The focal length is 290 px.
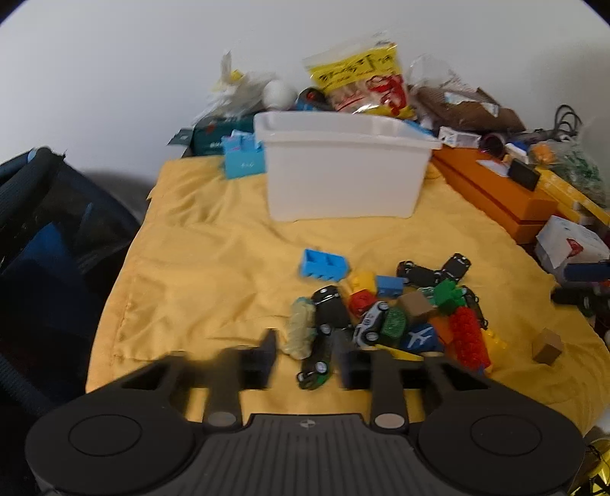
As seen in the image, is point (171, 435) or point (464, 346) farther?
point (464, 346)

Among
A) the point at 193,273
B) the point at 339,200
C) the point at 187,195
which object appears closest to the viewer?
the point at 193,273

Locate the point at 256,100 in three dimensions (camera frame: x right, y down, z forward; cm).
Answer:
(-13.1, -46.1, 66.1)

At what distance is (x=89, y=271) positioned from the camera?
1.688 feet

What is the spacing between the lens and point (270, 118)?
1.486ft

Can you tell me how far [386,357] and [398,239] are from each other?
33.4 cm

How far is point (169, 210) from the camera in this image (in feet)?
1.327

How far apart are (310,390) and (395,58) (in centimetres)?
84.7

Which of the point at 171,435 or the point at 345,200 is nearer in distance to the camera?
the point at 171,435

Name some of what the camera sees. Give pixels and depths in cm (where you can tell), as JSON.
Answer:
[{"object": "blue open-topped brick", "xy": [324, 264], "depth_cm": 31.7}, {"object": "yellow cloth", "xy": [198, 267], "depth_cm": 32.3}, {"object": "lone brown cube", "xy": [548, 346]}, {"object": "dark green toy car", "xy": [317, 363], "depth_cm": 22.3}, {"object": "white plastic bin", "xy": [343, 172], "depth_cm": 37.8}]

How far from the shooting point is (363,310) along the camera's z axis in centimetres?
27.9

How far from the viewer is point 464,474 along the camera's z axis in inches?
1.52

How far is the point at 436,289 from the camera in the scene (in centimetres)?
29.9

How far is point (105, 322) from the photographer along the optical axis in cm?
24.5

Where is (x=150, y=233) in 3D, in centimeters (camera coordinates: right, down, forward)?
(-22.4, -5.4, 36.5)

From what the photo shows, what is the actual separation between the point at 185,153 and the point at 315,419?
2.357ft

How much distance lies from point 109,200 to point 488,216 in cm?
95.1

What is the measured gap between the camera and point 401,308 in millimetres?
274
